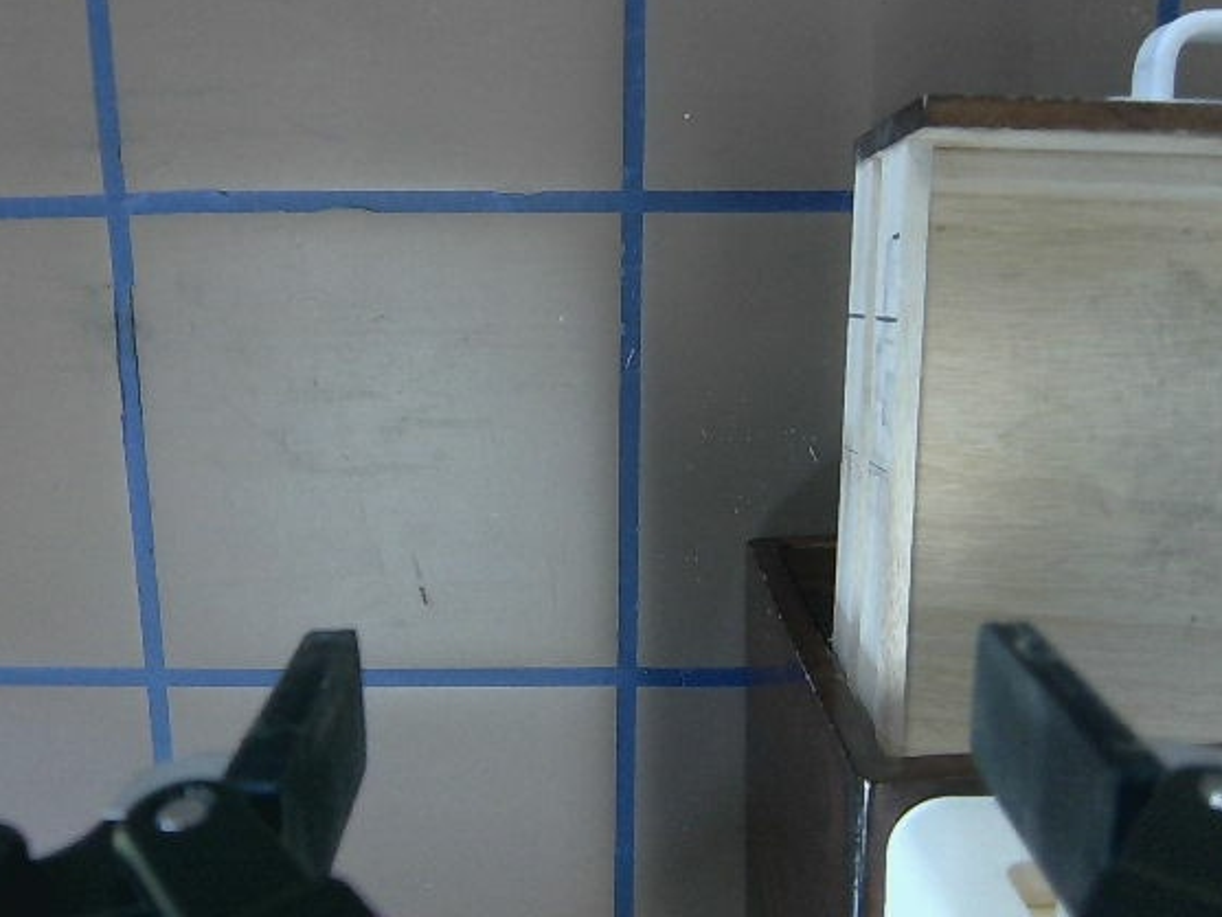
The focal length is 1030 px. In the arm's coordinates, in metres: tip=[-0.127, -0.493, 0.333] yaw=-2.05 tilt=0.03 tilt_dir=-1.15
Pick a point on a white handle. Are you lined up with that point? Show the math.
White handle: at (1207, 27)
Going straight down, the gripper lands at: (620, 342)
Error right in the image ~ 0.183 m
Error up in the image ~ 0.118 m
Image right, in the arm's axes = (cos(yaw), sin(yaw)) = (cos(-2.05), sin(-2.05)) = (-0.461, -0.887)
Image up, in the arm's axes = (-sin(yaw), cos(yaw)) = (0.887, -0.461)
Move = error right * image right + error up * image up = 0.183 * (-0.461, -0.887) + 0.118 * (0.887, -0.461) = (0.020, -0.217) m
Goal = tip + move = (-0.127, -0.493) + (0.020, -0.217) = (-0.107, -0.710) m
Distance to move = sqrt(0.020**2 + (-0.217)**2) = 0.218 m
Lined up (within 0.02 m)? 0.218 >= 0.02, so no
